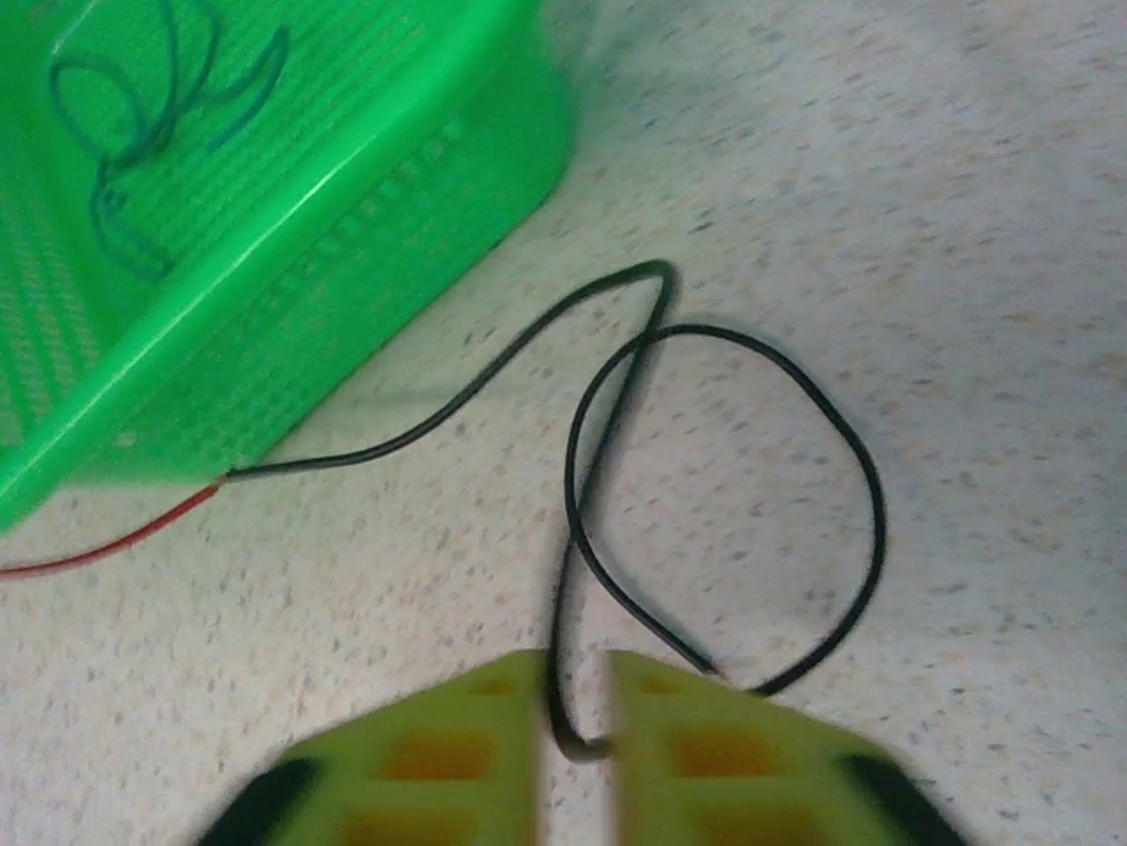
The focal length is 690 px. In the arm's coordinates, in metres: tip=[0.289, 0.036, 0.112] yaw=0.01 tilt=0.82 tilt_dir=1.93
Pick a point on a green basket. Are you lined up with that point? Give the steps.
Green basket: at (243, 185)
Going straight down, the gripper lands at: (705, 663)
Offset right in the picture ≈ -0.185 m
Offset up in the picture ≈ 0.195 m
Picture right, in the arm's axes = (cos(yaw), sin(yaw)) = (cos(0.01), sin(0.01)) = (1.000, 0.010)
Picture up, in the arm's axes = (-sin(yaw), cos(yaw)) = (-0.010, 1.000)
Move = offset right · picture right + offset up · picture up = -0.185 · (1.000, 0.010) + 0.195 · (-0.010, 1.000) = (-0.187, 0.193) m
New position = tip + move = (0.289, 0.036) + (-0.187, 0.193) = (0.102, 0.229) m
Distance to move = √((-0.187)² + 0.193²) = 0.269 m
Lined up (within 0.02 m)? 0.269 ≥ 0.02, so no
